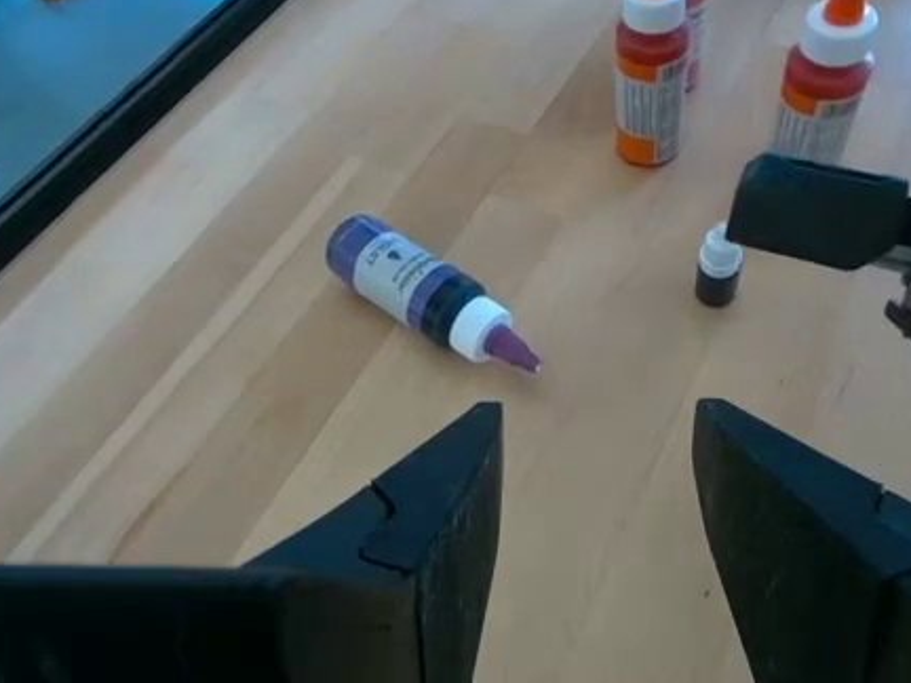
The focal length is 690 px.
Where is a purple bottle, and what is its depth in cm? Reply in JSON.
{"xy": [427, 294], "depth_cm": 30.6}
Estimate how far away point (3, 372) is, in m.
0.35
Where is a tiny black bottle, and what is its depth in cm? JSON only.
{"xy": [715, 268], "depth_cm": 29.7}
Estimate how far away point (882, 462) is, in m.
0.27
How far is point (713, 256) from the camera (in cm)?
29.3
